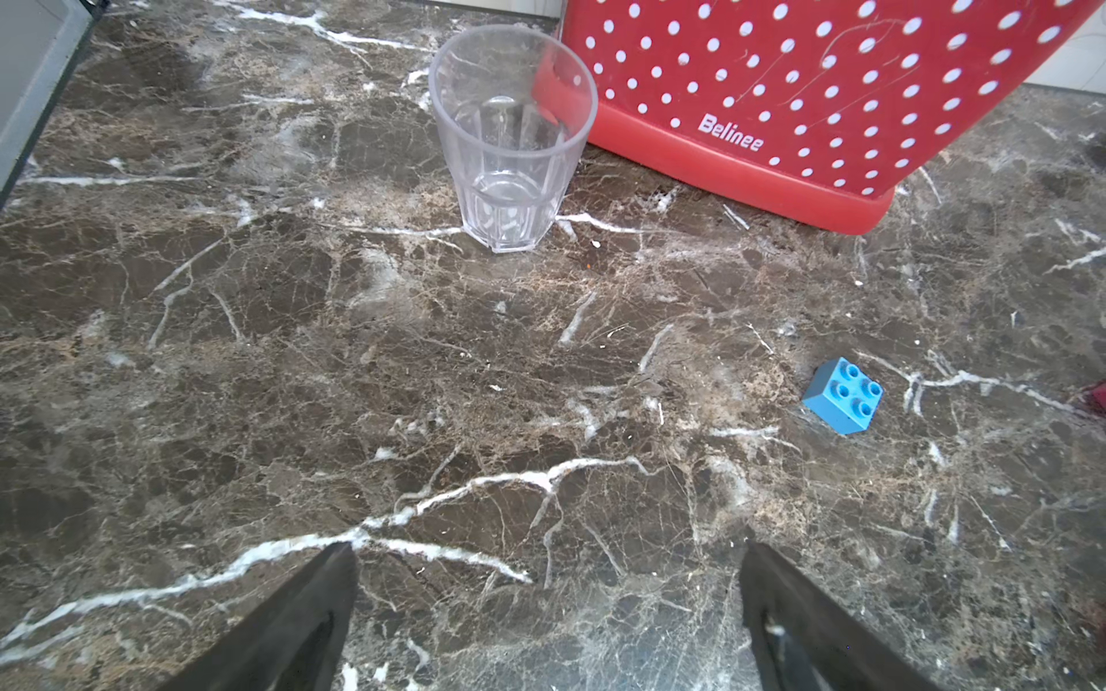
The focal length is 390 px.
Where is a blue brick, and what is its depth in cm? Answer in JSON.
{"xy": [843, 397], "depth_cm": 23.8}
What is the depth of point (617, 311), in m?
0.260
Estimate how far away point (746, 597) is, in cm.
9.4
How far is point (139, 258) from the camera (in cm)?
22.8
